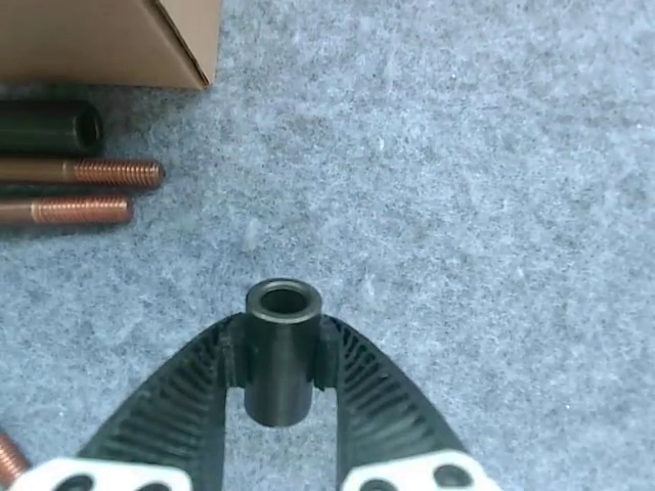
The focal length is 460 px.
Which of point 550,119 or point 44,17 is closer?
point 44,17

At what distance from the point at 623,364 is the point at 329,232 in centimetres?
10.7

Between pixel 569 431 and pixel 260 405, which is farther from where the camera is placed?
pixel 569 431

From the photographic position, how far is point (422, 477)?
7.6 centimetres

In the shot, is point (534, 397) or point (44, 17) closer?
point (44, 17)

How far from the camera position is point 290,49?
166 millimetres

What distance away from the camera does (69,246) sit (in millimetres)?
164

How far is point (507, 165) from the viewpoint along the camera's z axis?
0.523 ft

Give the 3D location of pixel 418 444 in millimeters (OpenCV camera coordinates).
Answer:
(15, 37, 86)

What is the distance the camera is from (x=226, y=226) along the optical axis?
0.162m

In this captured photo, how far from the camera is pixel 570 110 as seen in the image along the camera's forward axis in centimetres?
15.9

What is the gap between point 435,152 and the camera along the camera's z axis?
6.34 inches

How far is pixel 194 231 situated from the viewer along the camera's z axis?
0.533 ft

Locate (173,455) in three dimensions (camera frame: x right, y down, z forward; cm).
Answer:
(-2.8, 3.6, 8.0)

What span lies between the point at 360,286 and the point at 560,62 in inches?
4.05

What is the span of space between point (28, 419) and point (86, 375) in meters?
0.026

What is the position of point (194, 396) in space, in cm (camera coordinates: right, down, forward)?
(-2.9, 3.1, 9.5)

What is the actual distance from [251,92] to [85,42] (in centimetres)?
5.4

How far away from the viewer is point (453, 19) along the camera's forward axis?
0.526 ft

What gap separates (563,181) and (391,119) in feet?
0.205

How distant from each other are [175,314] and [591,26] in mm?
174
